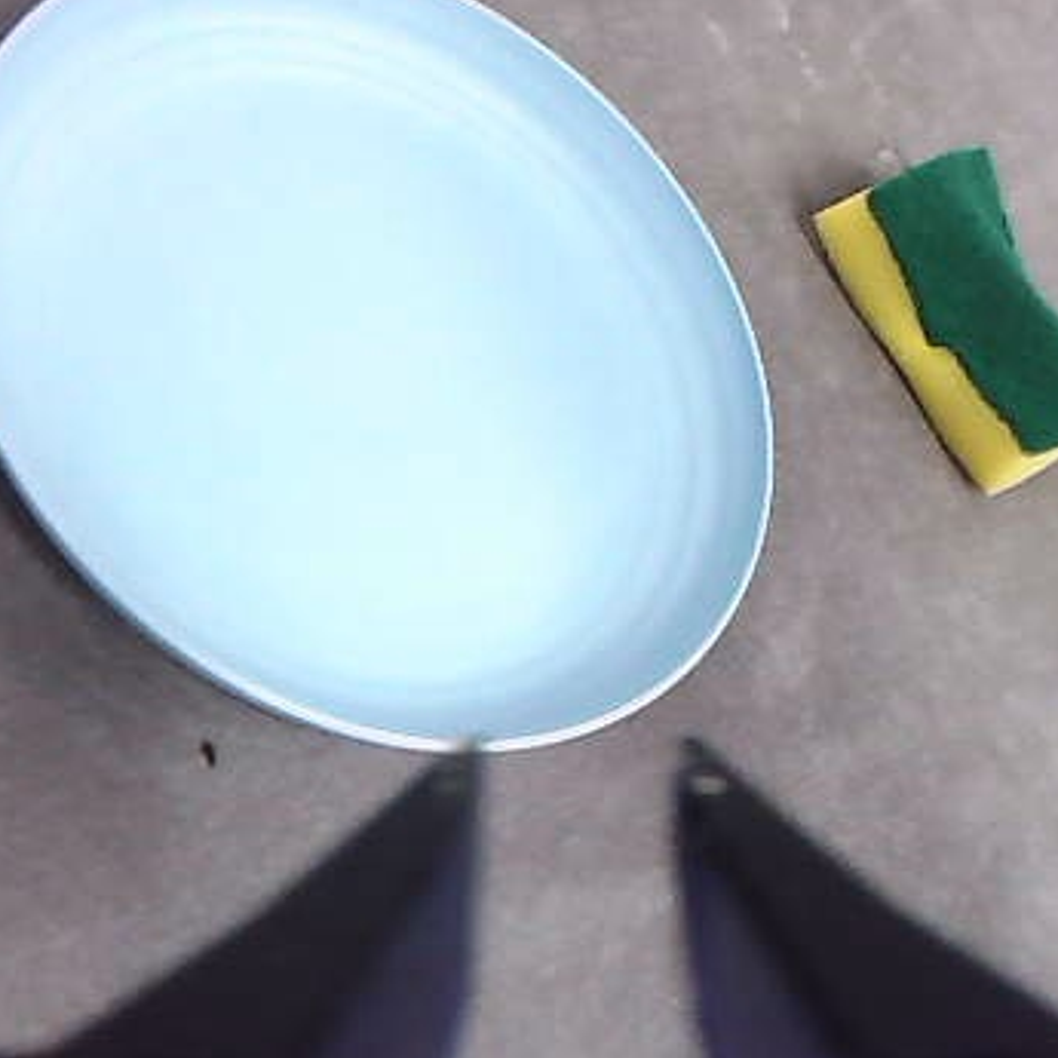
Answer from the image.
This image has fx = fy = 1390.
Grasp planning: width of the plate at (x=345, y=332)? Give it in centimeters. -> Edge to edge, the plate at (x=345, y=332) spans 20.1 centimeters.
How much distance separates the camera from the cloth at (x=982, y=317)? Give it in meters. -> Seen from the camera, the cloth at (x=982, y=317) lies at a depth of 0.435 meters.
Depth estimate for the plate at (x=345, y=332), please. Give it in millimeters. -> Measured from the camera, the plate at (x=345, y=332) is 329 millimeters away.
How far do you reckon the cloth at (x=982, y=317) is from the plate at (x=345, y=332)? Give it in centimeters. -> Taking depth into account, the cloth at (x=982, y=317) and the plate at (x=345, y=332) are 21.1 centimeters apart.
